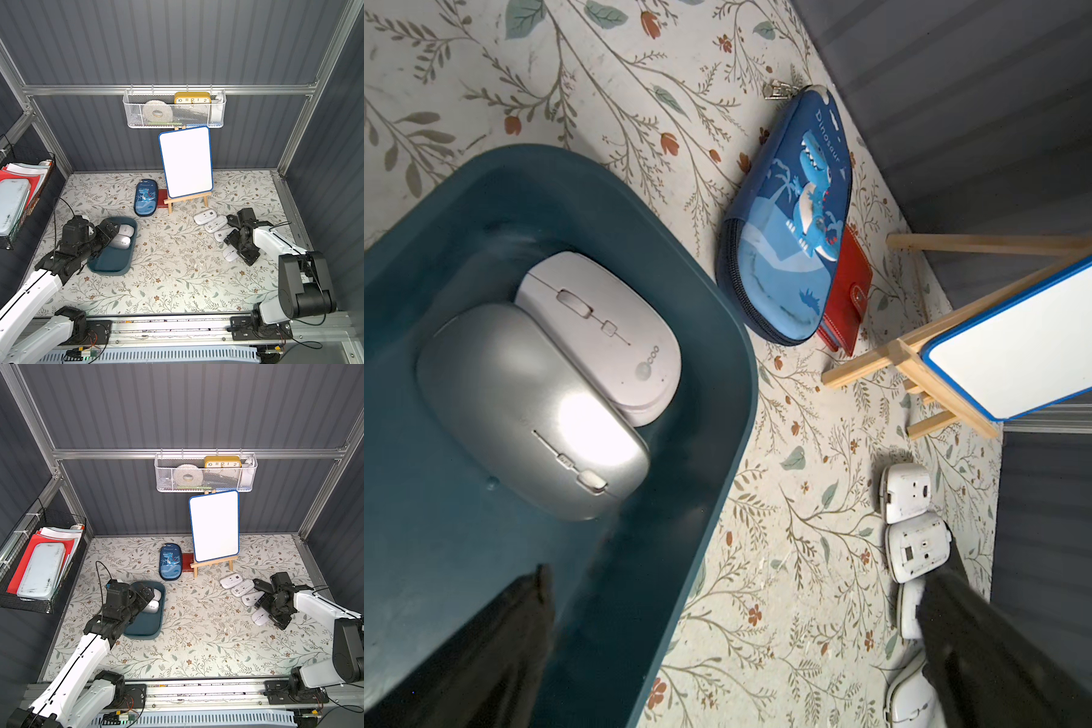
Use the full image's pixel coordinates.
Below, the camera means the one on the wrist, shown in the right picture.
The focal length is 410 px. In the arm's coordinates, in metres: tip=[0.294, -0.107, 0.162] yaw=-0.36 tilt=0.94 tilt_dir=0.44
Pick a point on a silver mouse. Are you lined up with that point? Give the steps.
Silver mouse: pixel (532, 410)
Spot straight below the gripper: (525, 510)
Gap right in the image ≈ -0.012 m
Gap up in the image ≈ 0.044 m
Image right, in the arm's axes = (cos(yaw), sin(yaw)) = (cos(-0.36), sin(-0.36)) = (0.936, -0.352)
Image up, in the arm's axes = (-sin(yaw), cos(yaw)) = (0.352, 0.936)
Move = gap right × image right + gap up × image up = -0.012 × (0.936, -0.352) + 0.044 × (0.352, 0.936) = (0.004, 0.045) m
New position = tip + move = (0.294, -0.107) + (0.004, 0.045) = (0.298, -0.062) m
Distance to move = √(0.004² + 0.045²) = 0.045 m
Lined up (within 0.02 m)? 0.045 ≥ 0.02, so no
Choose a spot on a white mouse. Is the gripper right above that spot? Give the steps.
White mouse: pixel (602, 334)
Spot straight below the gripper: (525, 510)
Gap right in the image ≈ 0.021 m
Gap up in the image ≈ 0.081 m
Image right, in the arm's axes = (cos(yaw), sin(yaw)) = (cos(-0.36), sin(-0.36)) = (0.936, -0.352)
Image up, in the arm's axes = (-sin(yaw), cos(yaw)) = (0.352, 0.936)
Move = gap right × image right + gap up × image up = 0.021 × (0.936, -0.352) + 0.081 × (0.352, 0.936) = (0.048, 0.068) m
New position = tip + move = (0.294, -0.107) + (0.048, 0.068) = (0.342, -0.039) m
Distance to move = √(0.048² + 0.068²) = 0.083 m
Lined up (within 0.02 m)? 0.083 ≥ 0.02, so no
